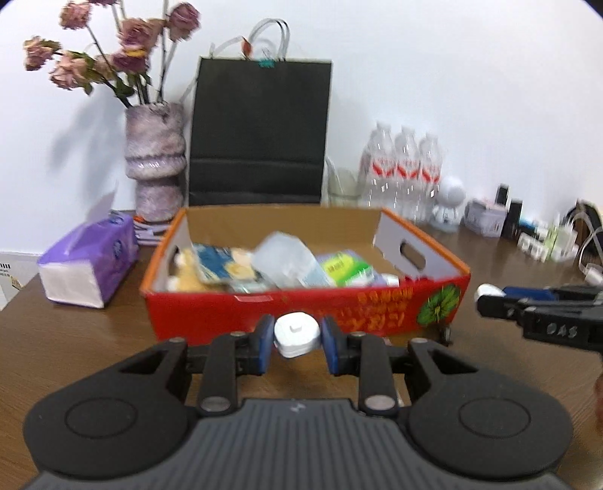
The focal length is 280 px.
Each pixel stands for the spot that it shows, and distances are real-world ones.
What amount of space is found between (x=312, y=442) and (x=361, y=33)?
0.709 metres

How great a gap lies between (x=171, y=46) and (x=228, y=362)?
2.233 feet

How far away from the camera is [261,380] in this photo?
22.4cm

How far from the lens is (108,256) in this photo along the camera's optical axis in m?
0.286

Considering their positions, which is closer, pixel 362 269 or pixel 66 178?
pixel 362 269

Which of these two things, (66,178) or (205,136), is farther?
(66,178)

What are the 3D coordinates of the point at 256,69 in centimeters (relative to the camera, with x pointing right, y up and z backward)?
(-7.9, 34.0, -43.7)

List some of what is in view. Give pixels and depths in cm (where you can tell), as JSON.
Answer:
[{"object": "black paper bag", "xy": [260, 132], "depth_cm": 47.9}, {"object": "red cardboard box", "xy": [262, 310]}, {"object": "small white plug-like block", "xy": [296, 333]}, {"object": "purple tissue pack", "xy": [89, 260], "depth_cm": 24.7}]

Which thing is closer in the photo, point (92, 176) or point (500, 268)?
point (500, 268)

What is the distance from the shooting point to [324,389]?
0.720 ft

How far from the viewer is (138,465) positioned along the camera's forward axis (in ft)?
0.113

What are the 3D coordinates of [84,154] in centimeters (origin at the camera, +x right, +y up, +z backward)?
(-56.1, 25.7, -54.4)

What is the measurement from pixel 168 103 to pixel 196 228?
258mm

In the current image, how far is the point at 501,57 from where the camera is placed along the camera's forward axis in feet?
1.632

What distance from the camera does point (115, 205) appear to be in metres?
0.615

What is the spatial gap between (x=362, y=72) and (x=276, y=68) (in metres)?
0.218

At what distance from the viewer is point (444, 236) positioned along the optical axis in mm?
600

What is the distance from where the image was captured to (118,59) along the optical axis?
0.300 m
